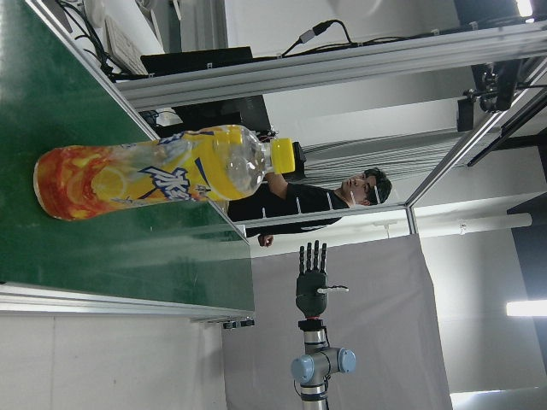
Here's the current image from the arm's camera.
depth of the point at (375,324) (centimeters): 170.2
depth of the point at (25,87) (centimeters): 34.0
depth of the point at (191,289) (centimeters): 75.3
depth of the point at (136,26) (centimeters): 137.1
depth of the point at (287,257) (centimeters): 182.7
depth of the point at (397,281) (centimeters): 173.6
